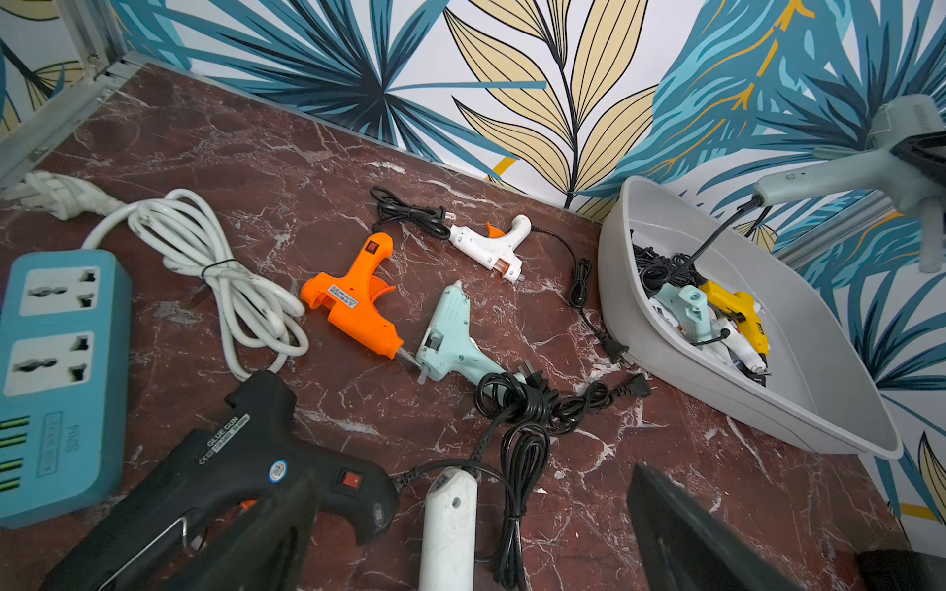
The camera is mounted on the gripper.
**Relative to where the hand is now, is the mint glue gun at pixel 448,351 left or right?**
left

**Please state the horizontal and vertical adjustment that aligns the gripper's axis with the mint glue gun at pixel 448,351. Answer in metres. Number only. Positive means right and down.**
(-0.023, 0.104)

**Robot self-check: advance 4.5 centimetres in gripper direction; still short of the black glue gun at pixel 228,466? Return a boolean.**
true

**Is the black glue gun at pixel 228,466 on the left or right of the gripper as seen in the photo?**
left

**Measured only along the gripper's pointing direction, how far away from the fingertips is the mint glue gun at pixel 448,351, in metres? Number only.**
0.201

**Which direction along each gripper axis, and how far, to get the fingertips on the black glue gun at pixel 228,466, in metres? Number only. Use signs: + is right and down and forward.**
(-0.153, 0.096, 0.077)

